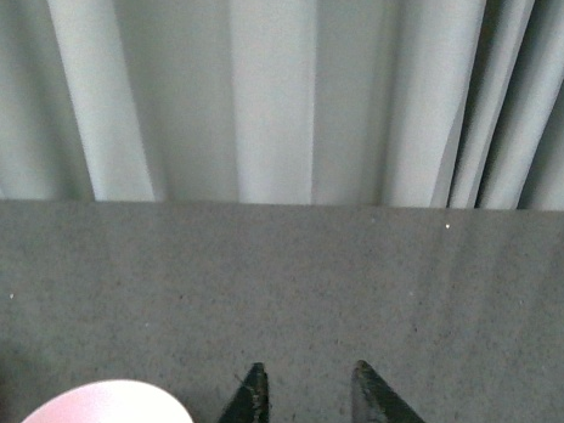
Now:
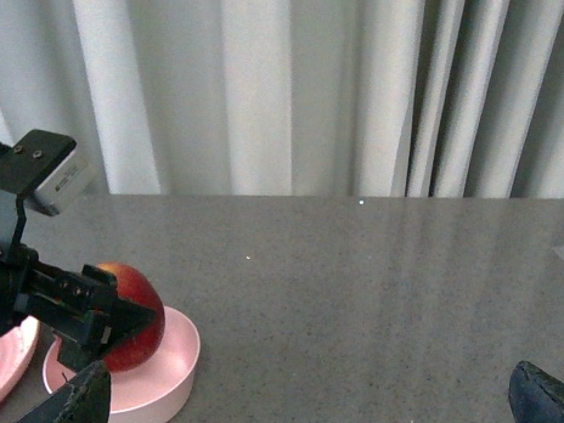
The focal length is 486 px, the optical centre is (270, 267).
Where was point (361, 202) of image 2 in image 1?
[395, 214]
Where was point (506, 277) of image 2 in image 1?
out of view
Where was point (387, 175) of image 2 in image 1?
[427, 185]
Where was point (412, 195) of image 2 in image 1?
[455, 208]
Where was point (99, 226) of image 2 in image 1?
[79, 246]
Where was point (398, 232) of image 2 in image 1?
[442, 258]
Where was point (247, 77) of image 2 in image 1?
[261, 64]
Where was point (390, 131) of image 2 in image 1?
[436, 134]
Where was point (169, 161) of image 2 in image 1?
[165, 163]
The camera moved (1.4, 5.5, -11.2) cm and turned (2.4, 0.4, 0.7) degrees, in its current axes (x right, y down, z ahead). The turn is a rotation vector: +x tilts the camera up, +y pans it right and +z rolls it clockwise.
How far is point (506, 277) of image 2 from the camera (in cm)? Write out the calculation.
Same point in image 1: out of view, so can't triangulate
Depth by eye ≈ 53.7 cm
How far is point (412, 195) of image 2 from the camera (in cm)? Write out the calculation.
Same point in image 1: (455, 208)
Lens distortion: small
With the camera's turn undone = (455, 208) rotated by (-2.4, -0.4, -0.7) degrees = (450, 226)
Disparity in x = 450 - 412 = 38 px
Pixels from centre = 450 - 270 = 180 px
Depth = (focal length * move right - pixels from centre * move ahead) / disparity = (486 * 1.4 - 180 * (-11.2)) / 38 = (680.4 - (-2016)) / 38 = 2696.4 / 38 = 71.0 cm
